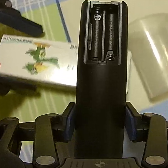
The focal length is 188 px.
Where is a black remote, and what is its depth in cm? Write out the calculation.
Pixel: (102, 69)
Endpoints: (76, 78), (126, 80)
Size in the image = sqrt((126 - 76)^2 + (80 - 78)^2) = 50 px
True size: about 3.2 cm
Distance from the camera = focal length * true size / size in the image = 188 * 3.2 / 50 = 12.0 cm
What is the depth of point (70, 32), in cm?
18.6
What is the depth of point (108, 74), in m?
0.115
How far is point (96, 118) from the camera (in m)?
0.112
